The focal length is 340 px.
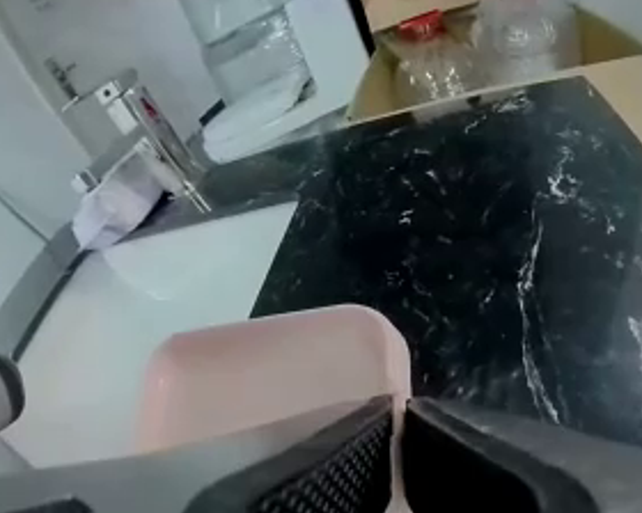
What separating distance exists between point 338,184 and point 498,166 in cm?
14.4

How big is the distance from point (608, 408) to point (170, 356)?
19.9 cm

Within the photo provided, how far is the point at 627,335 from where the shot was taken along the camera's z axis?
119 mm

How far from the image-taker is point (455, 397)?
146mm

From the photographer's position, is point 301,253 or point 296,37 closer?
point 301,253

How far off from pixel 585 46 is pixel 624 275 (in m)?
0.815

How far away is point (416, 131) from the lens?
1.037 feet

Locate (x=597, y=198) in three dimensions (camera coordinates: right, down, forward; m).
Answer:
(0.171, -0.035, 0.170)

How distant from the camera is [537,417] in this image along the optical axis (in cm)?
12.1

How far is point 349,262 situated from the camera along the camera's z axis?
0.786ft

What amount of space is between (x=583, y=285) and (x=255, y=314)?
20.9 centimetres

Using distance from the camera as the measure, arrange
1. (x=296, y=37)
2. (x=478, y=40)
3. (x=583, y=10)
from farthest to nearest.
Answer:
(x=296, y=37), (x=478, y=40), (x=583, y=10)

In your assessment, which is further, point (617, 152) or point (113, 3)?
point (113, 3)

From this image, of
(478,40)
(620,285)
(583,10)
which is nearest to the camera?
(620,285)

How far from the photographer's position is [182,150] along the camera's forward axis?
45.2 cm

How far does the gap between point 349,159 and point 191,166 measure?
0.801ft

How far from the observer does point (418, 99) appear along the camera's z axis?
0.791 meters

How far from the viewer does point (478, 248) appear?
194 mm

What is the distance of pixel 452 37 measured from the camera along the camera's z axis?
2.473 feet

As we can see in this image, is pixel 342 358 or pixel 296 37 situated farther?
pixel 296 37

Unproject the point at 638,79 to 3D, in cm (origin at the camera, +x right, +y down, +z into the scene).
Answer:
(50.5, -28.9, 36.9)

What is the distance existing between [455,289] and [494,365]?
0.165 feet

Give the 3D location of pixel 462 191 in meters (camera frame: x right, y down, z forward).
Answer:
(0.101, -0.047, 0.233)
